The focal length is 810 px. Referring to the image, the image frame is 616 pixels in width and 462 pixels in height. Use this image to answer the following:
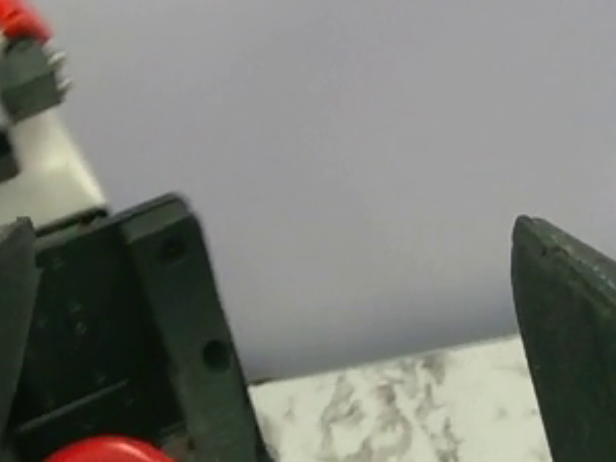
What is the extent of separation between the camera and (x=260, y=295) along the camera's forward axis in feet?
2.69

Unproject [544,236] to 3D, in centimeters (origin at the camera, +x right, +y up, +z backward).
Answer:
(3.8, -0.1, -13.0)

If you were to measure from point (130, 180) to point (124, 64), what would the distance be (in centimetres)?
11.4

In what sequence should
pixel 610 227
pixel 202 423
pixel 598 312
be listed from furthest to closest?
pixel 610 227
pixel 202 423
pixel 598 312

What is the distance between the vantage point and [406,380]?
2.650 feet

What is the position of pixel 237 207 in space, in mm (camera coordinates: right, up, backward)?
(-65, 23, -759)

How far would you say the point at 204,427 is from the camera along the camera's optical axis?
226 mm

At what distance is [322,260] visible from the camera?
0.80 meters

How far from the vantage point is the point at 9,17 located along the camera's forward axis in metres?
0.21

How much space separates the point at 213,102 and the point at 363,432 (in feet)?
1.09

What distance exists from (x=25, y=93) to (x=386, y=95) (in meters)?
0.52

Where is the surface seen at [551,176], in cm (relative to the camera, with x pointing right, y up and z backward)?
(22.7, 5.2, -75.5)

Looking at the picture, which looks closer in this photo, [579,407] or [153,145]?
[579,407]

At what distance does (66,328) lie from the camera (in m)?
0.24

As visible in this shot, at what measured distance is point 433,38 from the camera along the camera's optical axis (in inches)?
26.34

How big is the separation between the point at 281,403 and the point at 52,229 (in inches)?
24.13

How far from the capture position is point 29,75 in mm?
205

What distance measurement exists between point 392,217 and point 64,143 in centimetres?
55.5

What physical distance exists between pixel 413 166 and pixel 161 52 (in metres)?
0.25

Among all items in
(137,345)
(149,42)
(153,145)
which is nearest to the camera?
(137,345)

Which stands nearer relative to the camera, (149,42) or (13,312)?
(13,312)

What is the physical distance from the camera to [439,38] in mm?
669

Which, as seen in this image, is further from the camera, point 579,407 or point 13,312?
point 13,312
